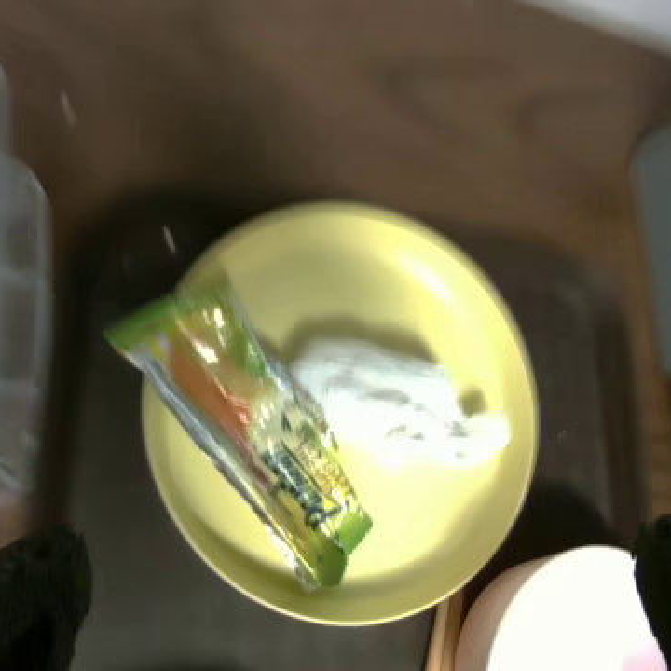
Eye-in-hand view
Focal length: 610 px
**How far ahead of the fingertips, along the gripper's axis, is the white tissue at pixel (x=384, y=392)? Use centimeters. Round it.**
roughly 16 centimeters

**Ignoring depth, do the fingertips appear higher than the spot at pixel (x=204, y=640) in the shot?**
yes

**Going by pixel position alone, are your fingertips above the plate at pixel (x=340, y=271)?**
no

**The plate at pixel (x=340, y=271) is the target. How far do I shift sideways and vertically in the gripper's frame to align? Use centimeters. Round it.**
left by 1 centimeter, then down by 3 centimeters

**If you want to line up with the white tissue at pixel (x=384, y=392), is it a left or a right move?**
right

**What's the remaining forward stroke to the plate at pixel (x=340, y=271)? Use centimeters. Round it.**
roughly 21 centimeters

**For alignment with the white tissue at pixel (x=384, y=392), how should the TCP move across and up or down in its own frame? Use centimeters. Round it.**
right by 1 centimeter, then down by 7 centimeters

